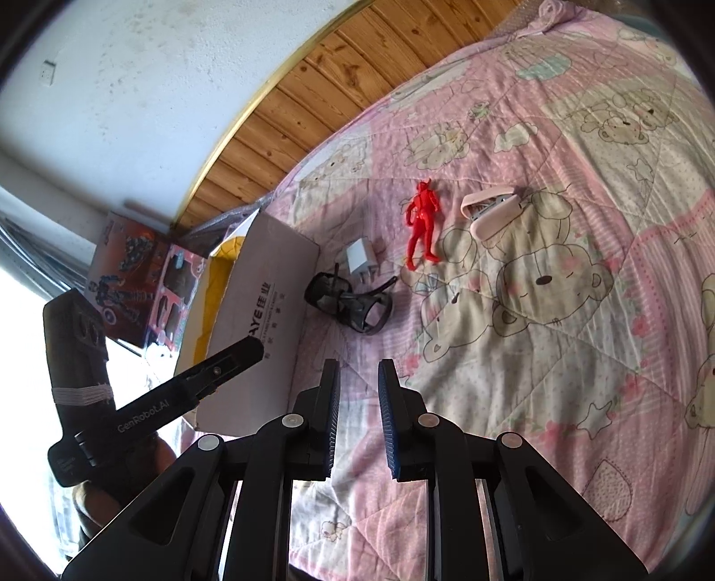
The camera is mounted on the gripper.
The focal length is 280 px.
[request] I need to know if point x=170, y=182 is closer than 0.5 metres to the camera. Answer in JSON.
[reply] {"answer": false}
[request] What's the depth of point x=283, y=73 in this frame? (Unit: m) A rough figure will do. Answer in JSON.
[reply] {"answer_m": 0.44}
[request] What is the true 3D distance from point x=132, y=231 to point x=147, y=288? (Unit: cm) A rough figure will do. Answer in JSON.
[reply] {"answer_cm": 22}
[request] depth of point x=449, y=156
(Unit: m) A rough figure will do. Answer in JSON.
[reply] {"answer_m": 0.31}
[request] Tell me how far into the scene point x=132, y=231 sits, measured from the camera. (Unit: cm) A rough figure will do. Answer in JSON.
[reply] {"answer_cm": 75}
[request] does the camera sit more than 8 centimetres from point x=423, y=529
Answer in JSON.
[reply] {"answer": true}
